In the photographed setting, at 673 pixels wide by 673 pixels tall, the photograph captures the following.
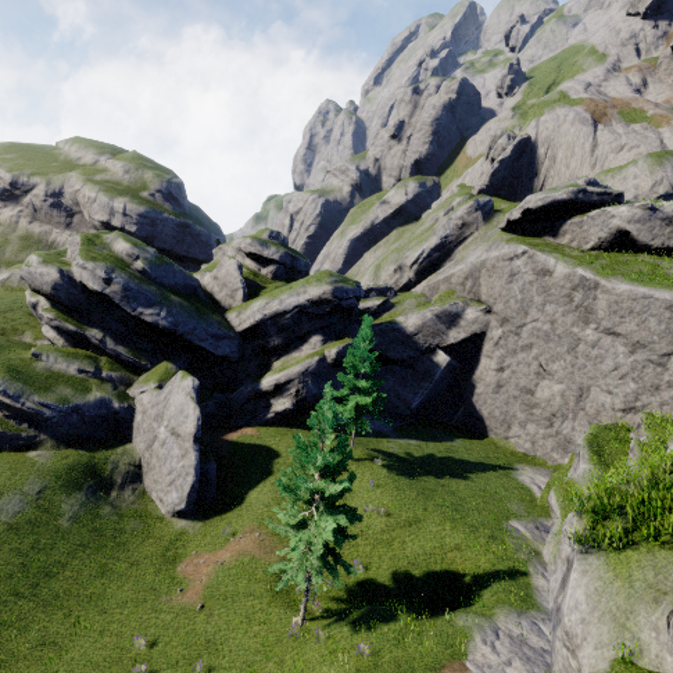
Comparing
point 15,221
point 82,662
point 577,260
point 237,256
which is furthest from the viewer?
point 15,221

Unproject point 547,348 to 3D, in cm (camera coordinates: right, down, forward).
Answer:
(1717, 85, 3828)

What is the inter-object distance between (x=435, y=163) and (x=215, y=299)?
178 feet

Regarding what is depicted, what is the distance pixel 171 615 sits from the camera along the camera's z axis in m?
22.3

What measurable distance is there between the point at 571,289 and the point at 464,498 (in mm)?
18634

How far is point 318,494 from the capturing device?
19344 mm

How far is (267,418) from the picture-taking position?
3770cm

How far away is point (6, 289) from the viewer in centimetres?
4413

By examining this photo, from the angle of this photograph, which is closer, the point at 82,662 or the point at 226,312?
the point at 82,662

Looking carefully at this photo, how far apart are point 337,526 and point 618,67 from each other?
8684 centimetres

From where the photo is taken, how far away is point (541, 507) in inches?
1235

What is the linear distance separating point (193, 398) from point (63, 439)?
32.0 ft

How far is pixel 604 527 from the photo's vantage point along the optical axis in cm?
1516

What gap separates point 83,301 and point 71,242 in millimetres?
5311

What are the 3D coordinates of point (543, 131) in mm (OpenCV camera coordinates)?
(28807, -29081, 62845)

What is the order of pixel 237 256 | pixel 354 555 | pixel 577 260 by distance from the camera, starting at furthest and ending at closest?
pixel 237 256
pixel 577 260
pixel 354 555

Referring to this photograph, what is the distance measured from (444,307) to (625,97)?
48.1m

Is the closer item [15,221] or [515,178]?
[15,221]

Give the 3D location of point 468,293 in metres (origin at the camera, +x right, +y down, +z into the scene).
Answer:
(12.94, -4.46, 45.29)

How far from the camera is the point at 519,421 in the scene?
134ft

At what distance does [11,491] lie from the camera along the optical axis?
25728 mm

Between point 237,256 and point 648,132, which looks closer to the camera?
point 237,256

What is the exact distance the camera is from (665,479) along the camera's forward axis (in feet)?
52.9
